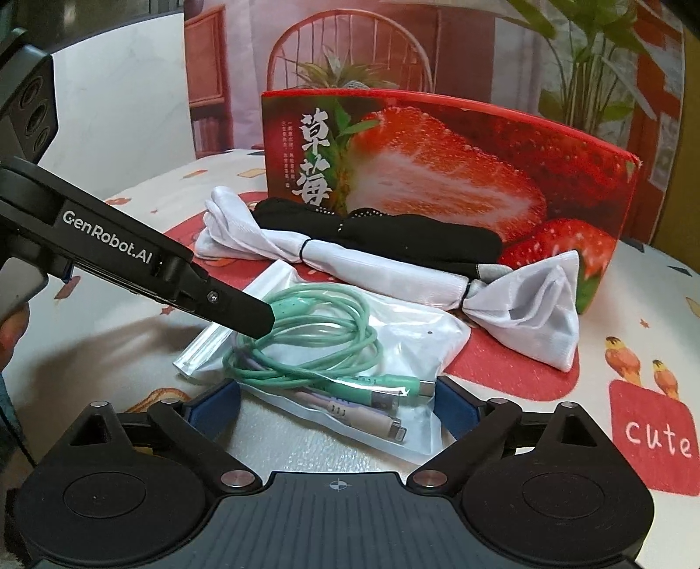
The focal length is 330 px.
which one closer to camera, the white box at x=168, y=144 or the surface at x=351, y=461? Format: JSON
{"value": null}

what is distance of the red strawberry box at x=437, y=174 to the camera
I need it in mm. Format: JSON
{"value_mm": 215}

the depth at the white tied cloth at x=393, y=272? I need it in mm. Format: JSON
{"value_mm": 212}

